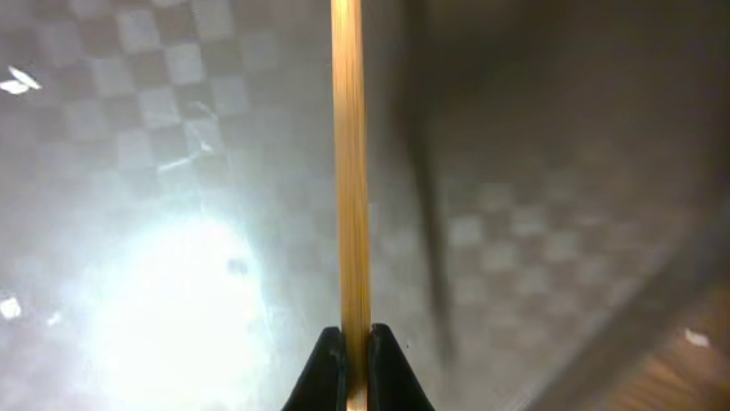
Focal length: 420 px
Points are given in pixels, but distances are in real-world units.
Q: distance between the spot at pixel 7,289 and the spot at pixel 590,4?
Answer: roughly 24 centimetres
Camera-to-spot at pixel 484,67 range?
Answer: roughly 15 centimetres
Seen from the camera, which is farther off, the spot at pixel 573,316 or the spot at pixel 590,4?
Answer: the spot at pixel 573,316
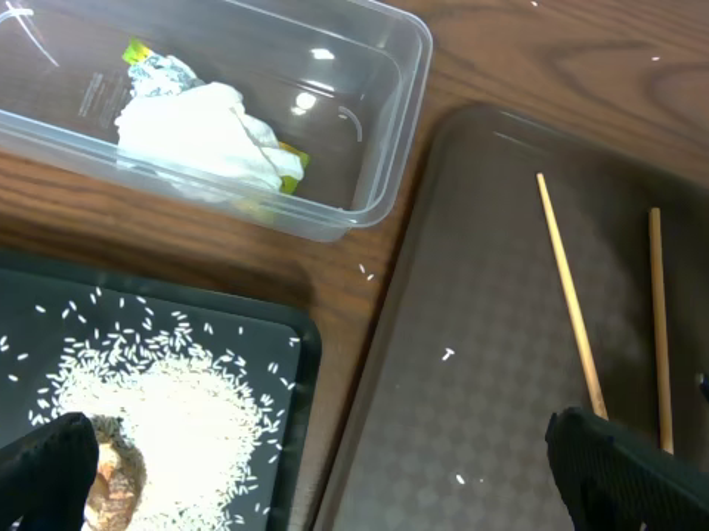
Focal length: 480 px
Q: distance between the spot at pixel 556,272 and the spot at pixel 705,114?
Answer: roughly 21 centimetres
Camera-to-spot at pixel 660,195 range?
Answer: roughly 40 centimetres
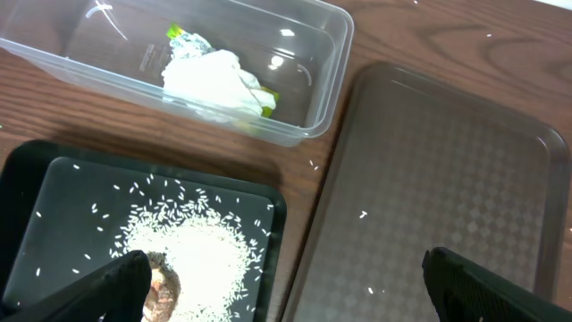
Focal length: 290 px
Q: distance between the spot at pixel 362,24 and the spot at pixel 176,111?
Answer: roughly 27 centimetres
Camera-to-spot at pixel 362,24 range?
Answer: roughly 39 centimetres
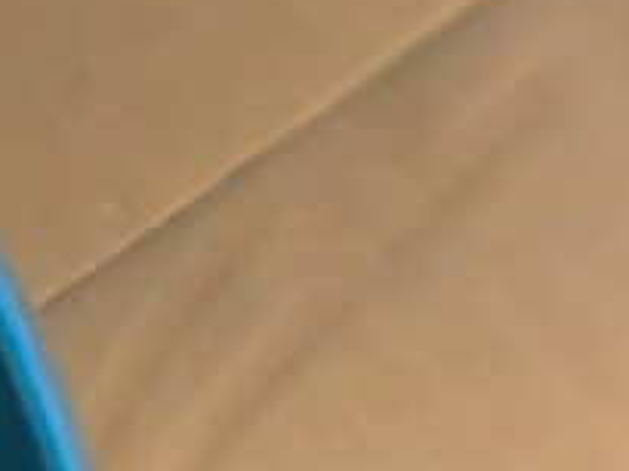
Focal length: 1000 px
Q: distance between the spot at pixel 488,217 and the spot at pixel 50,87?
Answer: roughly 12 centimetres
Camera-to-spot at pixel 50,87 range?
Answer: roughly 26 centimetres
